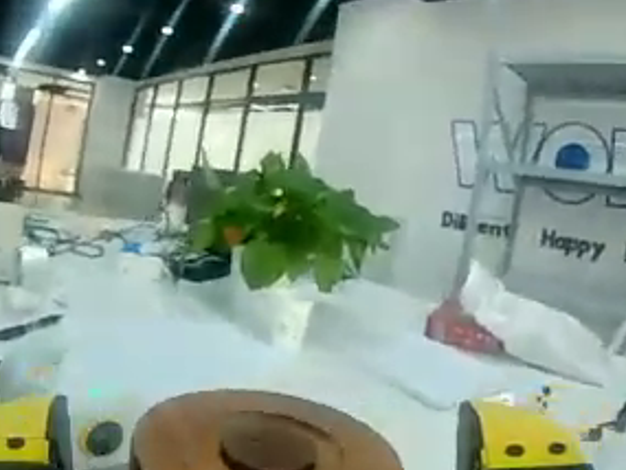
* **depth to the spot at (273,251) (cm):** 77.3
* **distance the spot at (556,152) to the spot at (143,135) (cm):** 540.9
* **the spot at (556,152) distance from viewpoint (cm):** 252.3
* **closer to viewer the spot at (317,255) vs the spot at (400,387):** spot at (400,387)
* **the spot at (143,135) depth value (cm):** 619.5
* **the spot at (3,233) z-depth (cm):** 67.5
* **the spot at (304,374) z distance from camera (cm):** 61.8
